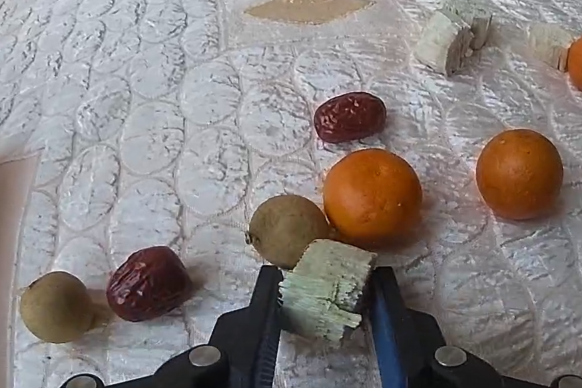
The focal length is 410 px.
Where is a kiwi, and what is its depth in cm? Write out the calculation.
Location: (286, 224)
Edges: (257, 251), (316, 204)
Size in pixels = sqrt((316 - 257)**2 + (251 - 204)**2) = 75 px
Physical size ~ 2.3 cm
Depth = focal length * physical size / size in pixels = 410 * 2.3 / 75 = 12.6 cm
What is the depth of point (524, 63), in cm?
19.6
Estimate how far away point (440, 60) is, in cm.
17.9
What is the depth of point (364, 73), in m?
0.189
